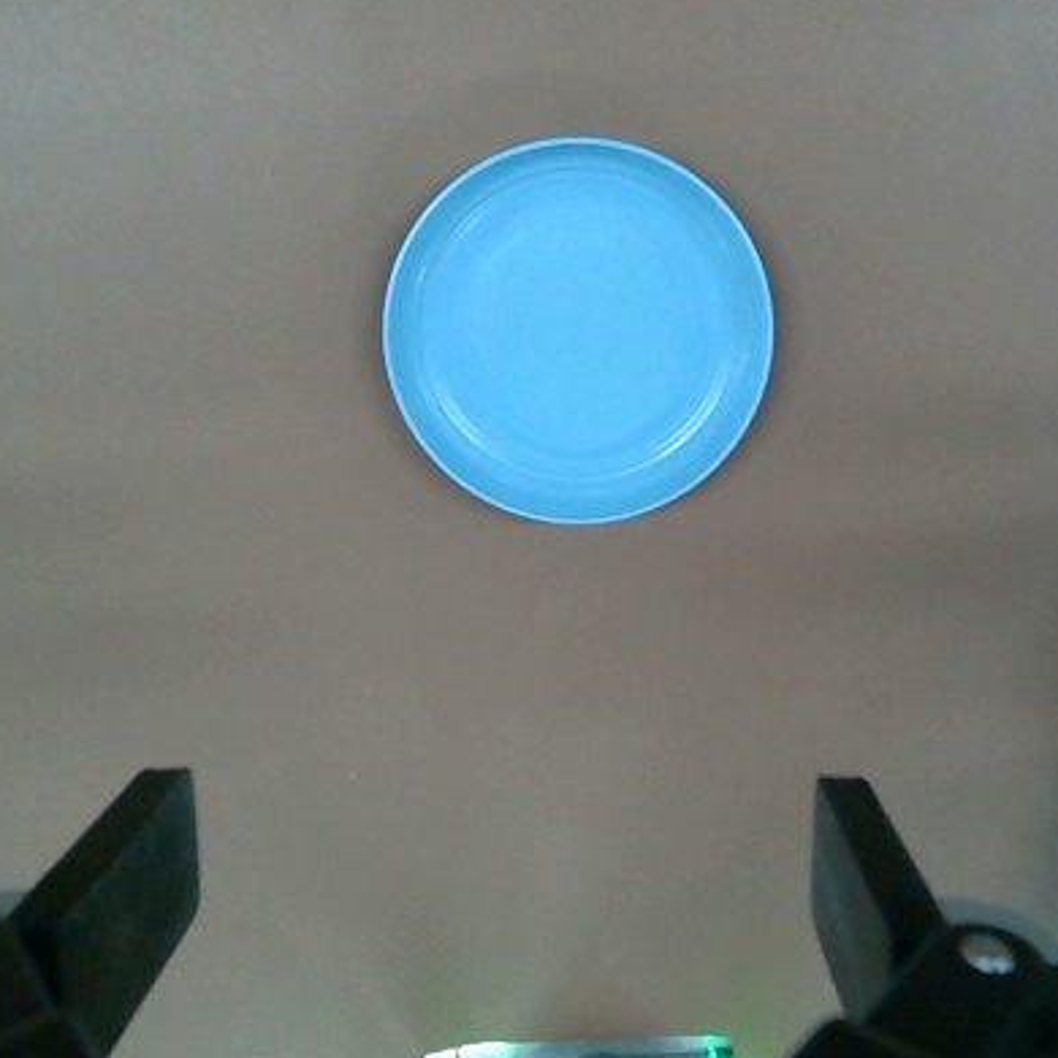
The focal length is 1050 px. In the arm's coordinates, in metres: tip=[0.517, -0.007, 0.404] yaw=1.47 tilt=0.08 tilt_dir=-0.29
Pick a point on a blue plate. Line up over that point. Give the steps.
Blue plate: at (579, 332)
Going straight down, the gripper lands at: (568, 382)
Offset right in the picture ≈ 0.006 m
Offset up in the picture ≈ 0.027 m
Picture right, in the arm's axes = (cos(yaw), sin(yaw)) = (cos(1.47), sin(1.47)) = (0.101, 0.995)
Picture up, in the arm's axes = (-sin(yaw), cos(yaw)) = (-0.995, 0.101)
Move = offset right × picture right + offset up × picture up = 0.006 × (0.101, 0.995) + 0.027 × (-0.995, 0.101) = (-0.026, 0.009) m
Target = tip + move = (0.517, -0.007) + (-0.026, 0.009) = (0.491, 0.002) m
Length of the move = √((-0.026)² + 0.009²) = 0.028 m
Lined up to begin with (within 0.02 m)? 0.028 ≥ 0.02, so no
